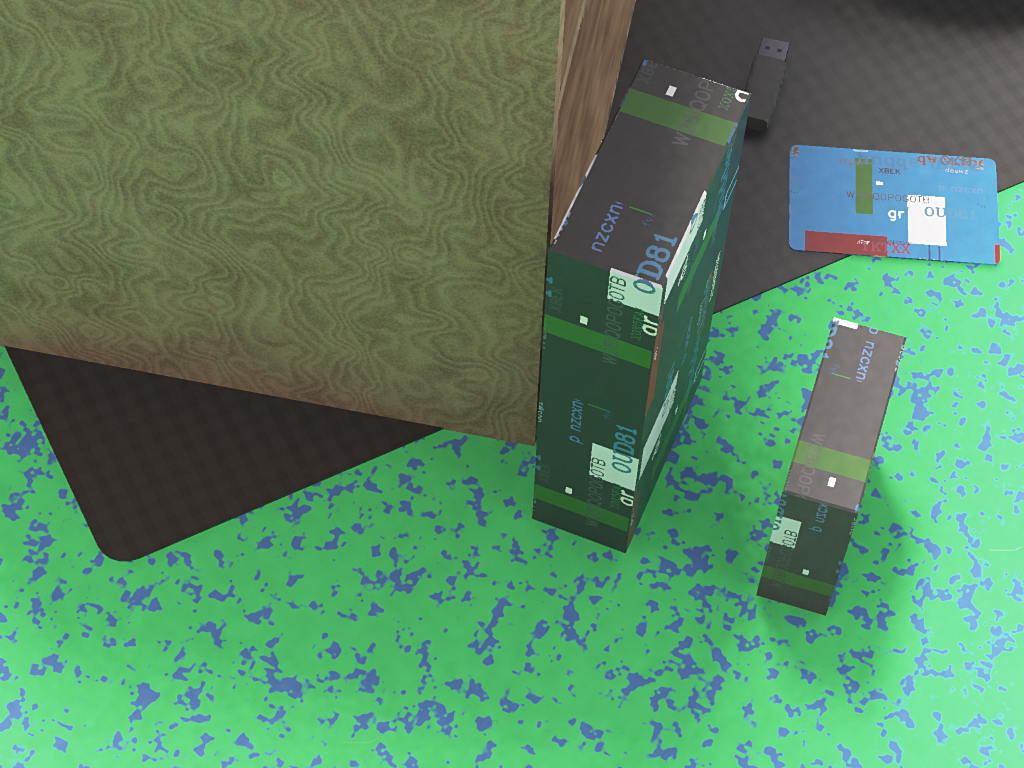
Measured from the camera, the box at pixel (633, 300) is 69.6 cm away.
The picture puts the point at (621, 90) at a depth of 95.1 cm.
The point at (136, 158) is at a depth of 75.2 cm.
The depth of the point at (141, 334) exceeds that of the point at (441, 11) by 19.0 cm.
